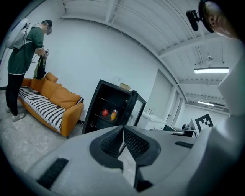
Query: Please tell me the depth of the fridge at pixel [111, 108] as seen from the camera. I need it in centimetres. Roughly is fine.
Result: The fridge at pixel [111, 108] sits about 70 centimetres away.
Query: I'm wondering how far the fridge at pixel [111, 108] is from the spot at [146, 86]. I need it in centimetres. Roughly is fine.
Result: That's roughly 133 centimetres.
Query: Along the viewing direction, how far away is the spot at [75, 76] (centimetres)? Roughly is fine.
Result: Approximately 97 centimetres.
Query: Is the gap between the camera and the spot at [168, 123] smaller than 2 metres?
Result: No
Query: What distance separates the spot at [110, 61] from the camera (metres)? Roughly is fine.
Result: It's 1.18 metres away.
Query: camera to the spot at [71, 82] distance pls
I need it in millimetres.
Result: I'd say 945 millimetres.
